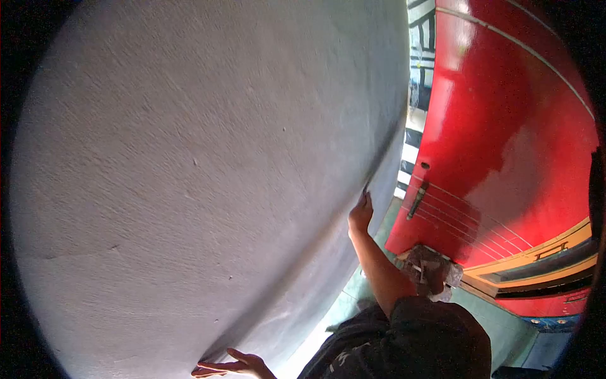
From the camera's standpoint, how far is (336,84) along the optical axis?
25.1 cm

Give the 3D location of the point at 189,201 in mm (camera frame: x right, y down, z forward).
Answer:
(-103, 4, 149)

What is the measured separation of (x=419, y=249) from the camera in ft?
2.296

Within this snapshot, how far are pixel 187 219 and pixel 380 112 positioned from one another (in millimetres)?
490

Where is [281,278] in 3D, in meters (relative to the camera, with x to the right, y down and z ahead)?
(-0.054, 0.171, 0.381)

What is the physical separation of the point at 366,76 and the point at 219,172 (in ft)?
1.056

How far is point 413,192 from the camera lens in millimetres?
490

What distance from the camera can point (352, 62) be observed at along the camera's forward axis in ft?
0.838

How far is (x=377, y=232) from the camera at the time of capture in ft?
4.797

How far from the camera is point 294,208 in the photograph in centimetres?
30.7

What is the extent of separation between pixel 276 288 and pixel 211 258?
23.3 cm

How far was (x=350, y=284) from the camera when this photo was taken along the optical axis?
4.301 ft

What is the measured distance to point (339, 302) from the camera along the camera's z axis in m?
1.306

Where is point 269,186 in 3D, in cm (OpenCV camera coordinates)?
(-4.6, -1.3, 23.5)

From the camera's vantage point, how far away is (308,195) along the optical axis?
1.069 ft
